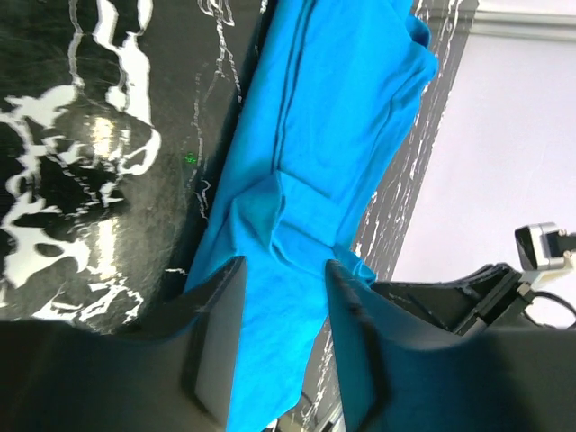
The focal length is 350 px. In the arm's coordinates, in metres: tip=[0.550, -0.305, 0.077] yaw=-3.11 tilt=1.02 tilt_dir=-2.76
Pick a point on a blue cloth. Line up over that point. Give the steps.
Blue cloth: at (345, 69)
Going straight down, the gripper lands at: (187, 221)
Gap right in the image ≈ 0.132 m
Gap up in the image ≈ 0.056 m
Image right, in the arm's axes = (cos(yaw), sin(yaw)) = (cos(-3.11), sin(-3.11)) = (-1.000, -0.032)
Image up, in the arm's axes = (-sin(yaw), cos(yaw)) = (0.032, -1.000)
Move = gap right × image right + gap up × image up = 0.132 × (-1.000, -0.032) + 0.056 × (0.032, -1.000) = (-0.130, -0.060) m
New position = tip + move = (0.550, -0.305) + (-0.130, -0.060) = (0.420, -0.365) m
Length of the move = √((-0.130)² + (-0.060)²) = 0.143 m
Lined up already (within 0.02 m)? 0.143 ≥ 0.02, so no
